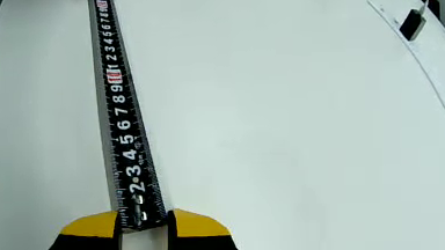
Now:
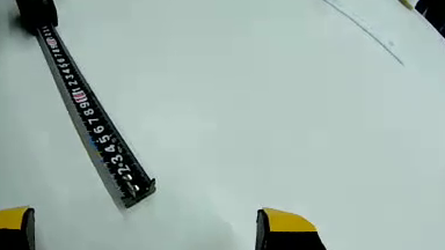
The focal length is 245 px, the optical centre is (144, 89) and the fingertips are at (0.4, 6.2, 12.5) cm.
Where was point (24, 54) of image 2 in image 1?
[70, 11]
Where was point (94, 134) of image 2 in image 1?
[116, 130]
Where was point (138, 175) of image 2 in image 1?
[152, 200]
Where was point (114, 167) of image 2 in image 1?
[126, 180]
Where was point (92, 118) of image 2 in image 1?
[120, 108]
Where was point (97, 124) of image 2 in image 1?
[124, 117]
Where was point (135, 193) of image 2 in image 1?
[140, 222]
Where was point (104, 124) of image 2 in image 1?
[133, 120]
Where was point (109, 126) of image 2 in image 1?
[137, 125]
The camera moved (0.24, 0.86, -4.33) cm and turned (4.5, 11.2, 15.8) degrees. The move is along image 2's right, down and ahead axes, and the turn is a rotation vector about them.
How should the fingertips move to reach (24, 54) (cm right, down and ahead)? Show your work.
Same point in image 1: (70, 11)
Lens distortion: too large to triangulate
Depth by eye ~ 26.5 cm
Right of the camera ~ -14.2 cm
Down from the camera ~ -4.2 cm
Offset = (right, down, depth) - fingertips = (-14.2, -4.2, 26.5) - (0.4, 6.2, 12.5) = (-14.6, -10.4, 14.0) cm
Between the fingers? no
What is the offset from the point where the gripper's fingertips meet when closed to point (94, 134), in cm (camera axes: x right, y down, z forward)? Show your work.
Same point in image 1: (116, 130)
Lens distortion: small
Corrected for the turn = (116, 130) rotated by (-4.5, -11.2, -15.8) degrees = (81, 165)
Disparity in y = 165 - 134 = 31 px
Pixels from centre = 165 - 89 = 76 px
Depth = (focal length * move down - pixels from centre * move ahead) / disparity = (245 * 0.86 - 76 * (-4.33)) / 31 = (210.7 - (-329.08)) / 31 = 539.78 / 31 = 17.4 cm
Right of the camera = (x - centre x) * depth / focal length = (94 - 144) * 17.4 / 245 = -3.6 cm
Down from the camera = (y - centre y) * depth / focal length = (134 - 89) * 17.4 / 245 = 3.2 cm
Offset = (right, down, depth) - fingertips = (-3.6, 3.2, 17.4) - (0.4, 6.2, 12.5) = (-4.0, -3.0, 4.9) cm
Between the fingers? no
